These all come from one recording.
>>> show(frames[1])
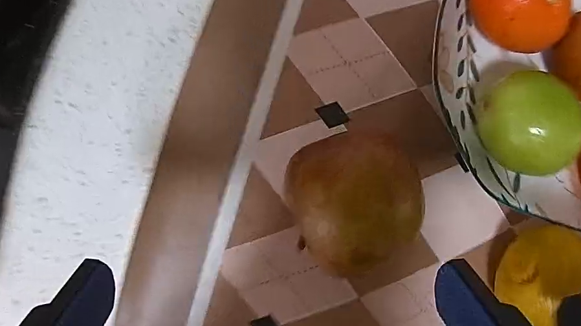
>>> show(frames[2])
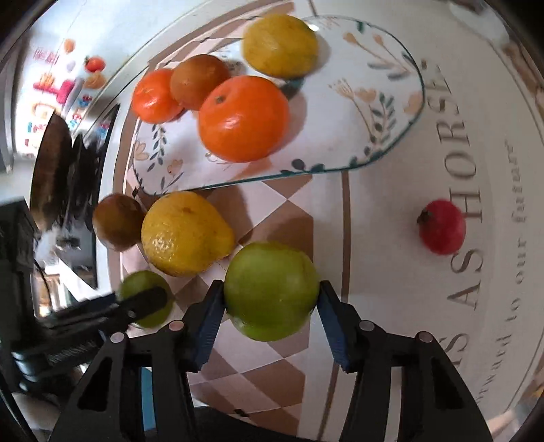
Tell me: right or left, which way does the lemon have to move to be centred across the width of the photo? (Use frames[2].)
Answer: right
